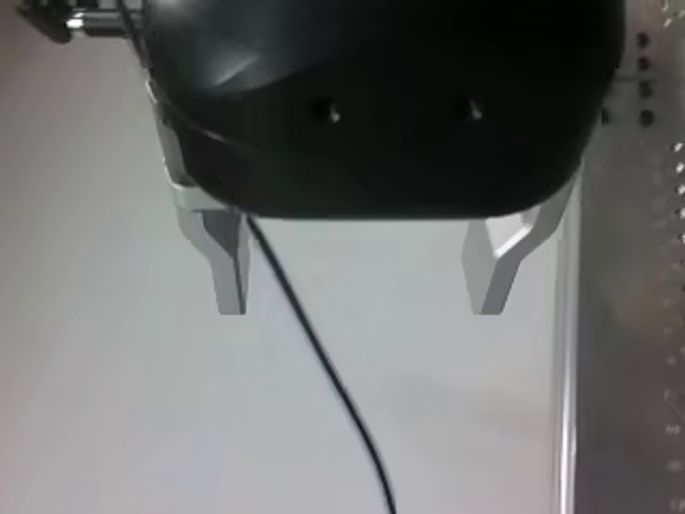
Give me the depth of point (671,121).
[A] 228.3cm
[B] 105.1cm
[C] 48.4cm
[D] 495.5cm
C
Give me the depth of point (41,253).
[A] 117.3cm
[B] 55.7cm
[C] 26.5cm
B
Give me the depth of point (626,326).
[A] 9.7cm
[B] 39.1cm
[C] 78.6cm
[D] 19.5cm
B
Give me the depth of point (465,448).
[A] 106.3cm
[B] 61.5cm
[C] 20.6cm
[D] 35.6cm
D
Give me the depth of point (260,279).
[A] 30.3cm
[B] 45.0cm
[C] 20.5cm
B
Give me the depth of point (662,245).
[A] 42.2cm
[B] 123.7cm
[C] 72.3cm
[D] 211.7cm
A
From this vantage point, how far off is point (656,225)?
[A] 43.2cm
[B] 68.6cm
A
